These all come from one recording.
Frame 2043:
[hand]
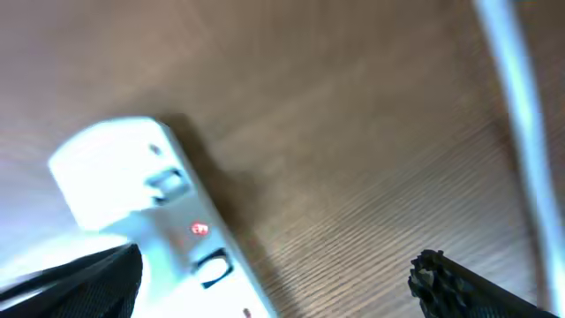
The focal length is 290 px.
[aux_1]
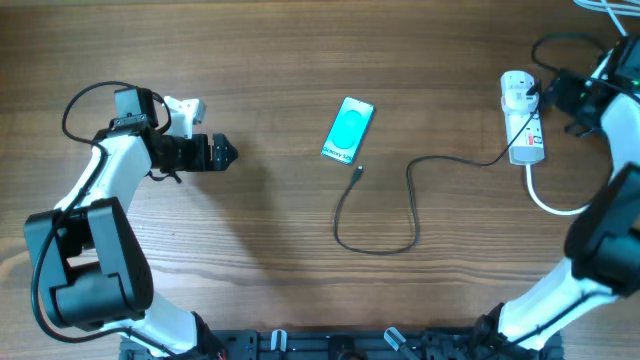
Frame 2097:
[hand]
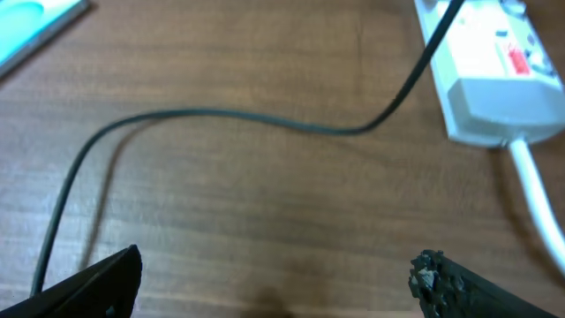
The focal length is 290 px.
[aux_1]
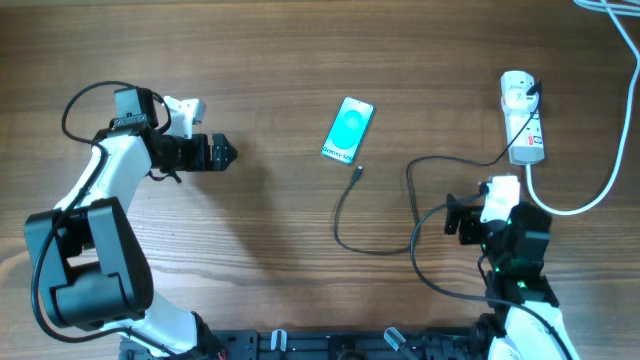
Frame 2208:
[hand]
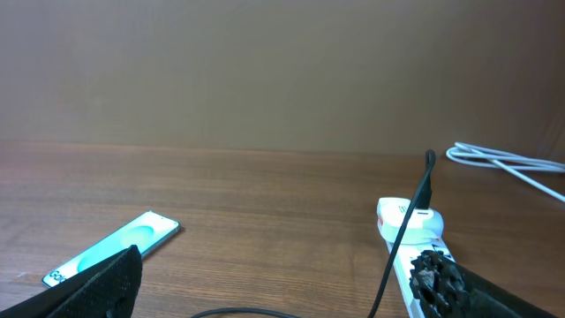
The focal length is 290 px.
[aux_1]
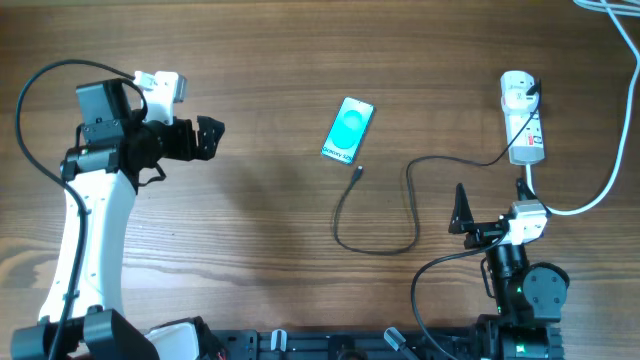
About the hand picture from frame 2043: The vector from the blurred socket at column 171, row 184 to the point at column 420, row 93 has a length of 16.4 centimeters.
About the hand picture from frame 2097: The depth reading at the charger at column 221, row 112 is 18.7 centimeters.
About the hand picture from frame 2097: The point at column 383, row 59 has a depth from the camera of 20.7 centimeters.
